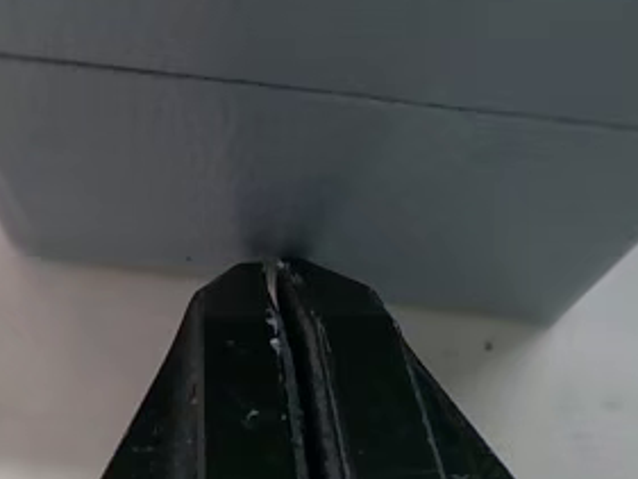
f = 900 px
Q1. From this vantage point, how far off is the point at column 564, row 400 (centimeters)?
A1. Approx. 10.8 cm.

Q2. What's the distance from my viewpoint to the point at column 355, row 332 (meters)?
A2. Approx. 0.081 m.

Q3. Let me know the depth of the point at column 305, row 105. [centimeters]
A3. Approx. 7.2 cm.

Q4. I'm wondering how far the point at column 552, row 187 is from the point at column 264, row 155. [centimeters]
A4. Approx. 2.5 cm.

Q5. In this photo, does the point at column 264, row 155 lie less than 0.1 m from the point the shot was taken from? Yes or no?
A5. Yes.

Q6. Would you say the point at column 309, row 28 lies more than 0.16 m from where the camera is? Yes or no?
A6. No.

